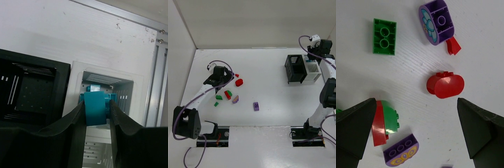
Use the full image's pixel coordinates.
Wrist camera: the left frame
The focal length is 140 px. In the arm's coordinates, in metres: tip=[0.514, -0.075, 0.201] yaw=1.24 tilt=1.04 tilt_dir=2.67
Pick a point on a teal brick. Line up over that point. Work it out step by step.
Teal brick: pixel (95, 109)
Spot straight below the gripper: (98, 102)
Error right in the picture ≈ -0.006 m
Error up in the picture ≈ -0.006 m
Picture right, in the arm's axes = (cos(yaw), sin(yaw)) = (cos(1.24), sin(1.24)) = (0.325, 0.946)
Picture up, in the arm's axes = (-sin(yaw), cos(yaw)) = (-0.946, 0.325)
Move = error right × picture right + error up × picture up = -0.006 × (0.325, 0.946) + (-0.006) × (-0.946, 0.325) = (0.004, -0.008) m
Target = tip + move = (0.514, -0.075) + (0.004, -0.008) = (0.518, -0.083) m
Distance to move = √(0.004² + (-0.008)²) = 0.009 m
Lined up already (within 0.02 m)? 0.009 < 0.02, so yes
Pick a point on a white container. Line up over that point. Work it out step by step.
White container: pixel (106, 70)
Spot straight below the gripper: (98, 102)
Error right in the picture ≈ 0.019 m
Error up in the picture ≈ 0.047 m
Picture right, in the arm's axes = (cos(yaw), sin(yaw)) = (cos(1.24), sin(1.24)) = (0.325, 0.946)
Picture up, in the arm's axes = (-sin(yaw), cos(yaw)) = (-0.946, 0.325)
Move = error right × picture right + error up × picture up = 0.019 × (0.325, 0.946) + 0.047 × (-0.946, 0.325) = (-0.038, 0.033) m
Target = tip + move = (0.514, -0.075) + (-0.038, 0.033) = (0.476, -0.042) m
Distance to move = √((-0.038)² + 0.033²) = 0.050 m
Lined up already (within 0.02 m)? 0.050 ≥ 0.02, so no
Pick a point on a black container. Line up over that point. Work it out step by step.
Black container: pixel (26, 62)
Spot straight below the gripper: (98, 102)
Error right in the picture ≈ -0.086 m
Error up in the picture ≈ 0.052 m
Picture right, in the arm's axes = (cos(yaw), sin(yaw)) = (cos(1.24), sin(1.24)) = (0.325, 0.946)
Picture up, in the arm's axes = (-sin(yaw), cos(yaw)) = (-0.946, 0.325)
Move = error right × picture right + error up × picture up = -0.086 × (0.325, 0.946) + 0.052 × (-0.946, 0.325) = (-0.077, -0.064) m
Target = tip + move = (0.514, -0.075) + (-0.077, -0.064) = (0.437, -0.139) m
Distance to move = √((-0.077)² + (-0.064)²) = 0.100 m
Lined up already (within 0.02 m)? 0.100 ≥ 0.02, so no
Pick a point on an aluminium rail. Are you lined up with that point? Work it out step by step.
Aluminium rail: pixel (155, 80)
Spot straight below the gripper: (98, 102)
Error right in the picture ≈ 0.195 m
Error up in the picture ≈ 0.065 m
Picture right, in the arm's axes = (cos(yaw), sin(yaw)) = (cos(1.24), sin(1.24)) = (0.325, 0.946)
Picture up, in the arm's axes = (-sin(yaw), cos(yaw)) = (-0.946, 0.325)
Move = error right × picture right + error up × picture up = 0.195 × (0.325, 0.946) + 0.065 × (-0.946, 0.325) = (0.002, 0.206) m
Target = tip + move = (0.514, -0.075) + (0.002, 0.206) = (0.516, 0.131) m
Distance to move = √(0.002² + 0.206²) = 0.206 m
Lined up (within 0.02 m)? 0.206 ≥ 0.02, so no
